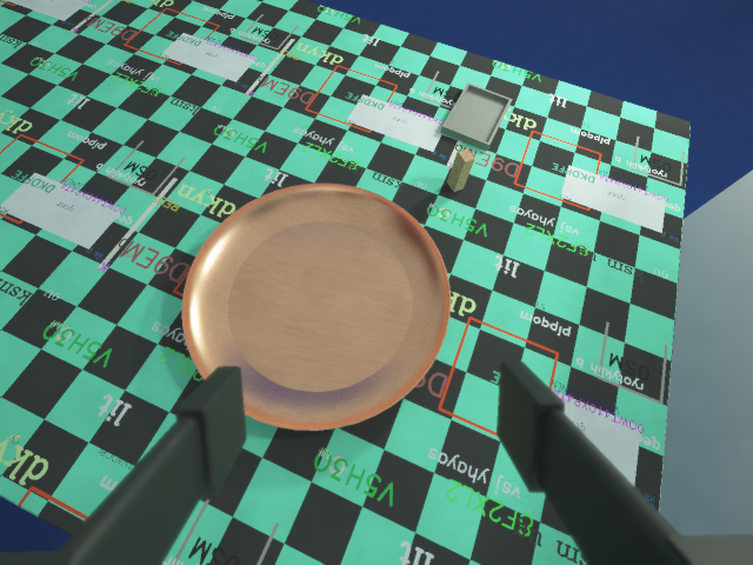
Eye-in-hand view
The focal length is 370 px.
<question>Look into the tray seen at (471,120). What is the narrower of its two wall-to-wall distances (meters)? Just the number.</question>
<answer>0.063</answer>
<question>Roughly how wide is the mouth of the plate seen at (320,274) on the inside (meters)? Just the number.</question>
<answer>0.271</answer>
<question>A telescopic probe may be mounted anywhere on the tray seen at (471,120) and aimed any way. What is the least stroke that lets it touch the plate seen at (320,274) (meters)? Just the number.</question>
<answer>0.160</answer>
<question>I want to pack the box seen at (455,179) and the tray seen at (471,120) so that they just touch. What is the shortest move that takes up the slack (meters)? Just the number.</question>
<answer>0.066</answer>
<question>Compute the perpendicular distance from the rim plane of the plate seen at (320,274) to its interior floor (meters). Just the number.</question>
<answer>0.026</answer>
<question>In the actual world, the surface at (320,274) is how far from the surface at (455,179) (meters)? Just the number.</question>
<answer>0.206</answer>
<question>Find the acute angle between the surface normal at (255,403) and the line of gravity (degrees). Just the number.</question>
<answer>35</answer>
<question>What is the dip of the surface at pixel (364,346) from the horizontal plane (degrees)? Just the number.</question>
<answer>0</answer>
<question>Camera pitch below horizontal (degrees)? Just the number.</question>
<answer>65</answer>
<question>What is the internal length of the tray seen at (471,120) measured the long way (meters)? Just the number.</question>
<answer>0.095</answer>
